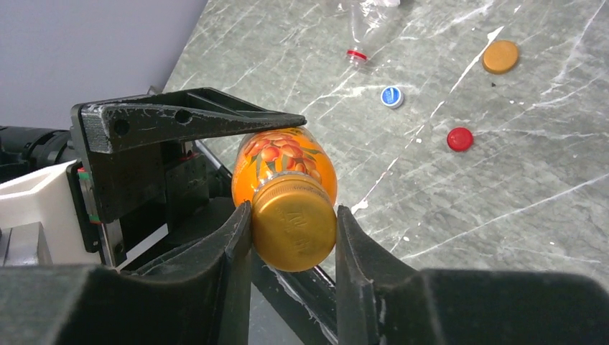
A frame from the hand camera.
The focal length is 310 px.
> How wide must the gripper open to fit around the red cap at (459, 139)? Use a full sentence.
A gripper closing on the red cap at (459, 139) needs an opening of about 0.032 m.
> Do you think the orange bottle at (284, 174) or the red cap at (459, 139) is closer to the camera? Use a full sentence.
Comparing the orange bottle at (284, 174) with the red cap at (459, 139), the nearer to the camera is the orange bottle.
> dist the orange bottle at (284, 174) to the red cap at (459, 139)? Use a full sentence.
Taking depth into account, the orange bottle at (284, 174) and the red cap at (459, 139) are 0.337 m apart.
